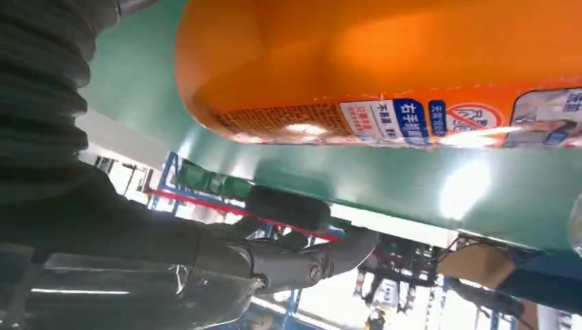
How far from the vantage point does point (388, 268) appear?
5.333 ft

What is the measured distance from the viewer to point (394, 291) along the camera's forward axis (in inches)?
124.99

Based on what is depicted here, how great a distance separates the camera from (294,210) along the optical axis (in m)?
0.937

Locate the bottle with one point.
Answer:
[412, 62]
